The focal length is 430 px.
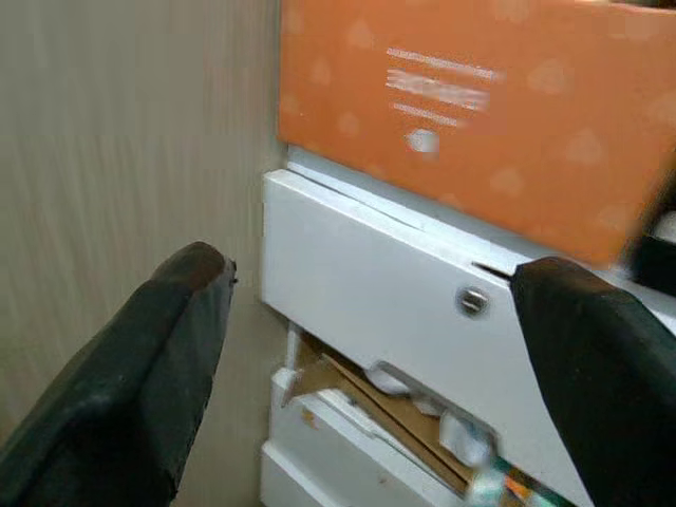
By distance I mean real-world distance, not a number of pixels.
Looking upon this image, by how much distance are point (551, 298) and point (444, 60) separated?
22.6cm

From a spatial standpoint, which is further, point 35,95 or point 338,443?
point 338,443

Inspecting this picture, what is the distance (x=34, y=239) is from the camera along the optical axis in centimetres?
25.6

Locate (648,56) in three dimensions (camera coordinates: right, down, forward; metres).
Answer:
(0.154, -0.095, 0.212)

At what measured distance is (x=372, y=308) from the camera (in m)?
0.37

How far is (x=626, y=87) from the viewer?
22.1 centimetres

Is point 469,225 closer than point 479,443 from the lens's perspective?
Yes

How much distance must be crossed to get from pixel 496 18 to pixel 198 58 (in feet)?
0.63

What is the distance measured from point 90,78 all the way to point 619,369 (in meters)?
0.28

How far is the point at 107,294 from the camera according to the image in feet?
1.02

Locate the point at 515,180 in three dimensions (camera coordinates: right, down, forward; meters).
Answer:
(0.113, -0.044, 0.273)

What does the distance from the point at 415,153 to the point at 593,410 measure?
0.836ft

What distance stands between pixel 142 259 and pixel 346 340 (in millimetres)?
195

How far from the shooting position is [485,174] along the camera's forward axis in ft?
0.93

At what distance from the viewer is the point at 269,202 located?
390mm

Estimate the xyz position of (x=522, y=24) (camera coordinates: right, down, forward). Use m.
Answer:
(0.102, -0.125, 0.237)

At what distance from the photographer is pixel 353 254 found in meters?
0.36

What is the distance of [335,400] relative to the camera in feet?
1.60

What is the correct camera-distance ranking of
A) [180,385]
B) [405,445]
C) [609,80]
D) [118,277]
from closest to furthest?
[180,385] < [609,80] < [118,277] < [405,445]

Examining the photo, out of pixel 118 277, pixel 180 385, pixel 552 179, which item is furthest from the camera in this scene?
pixel 118 277

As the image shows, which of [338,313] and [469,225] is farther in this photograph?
[338,313]

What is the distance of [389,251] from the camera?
33.4 centimetres

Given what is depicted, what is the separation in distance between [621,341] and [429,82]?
0.812ft
